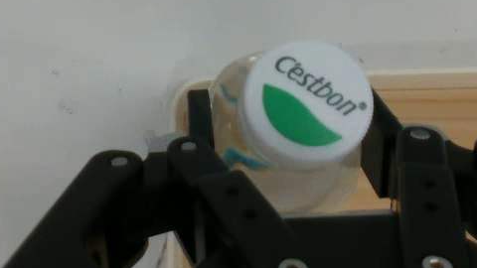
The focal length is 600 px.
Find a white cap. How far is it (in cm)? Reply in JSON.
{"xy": [305, 105], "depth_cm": 16.5}
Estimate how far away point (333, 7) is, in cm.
38.8
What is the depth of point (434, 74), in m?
0.346
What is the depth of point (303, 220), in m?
0.116
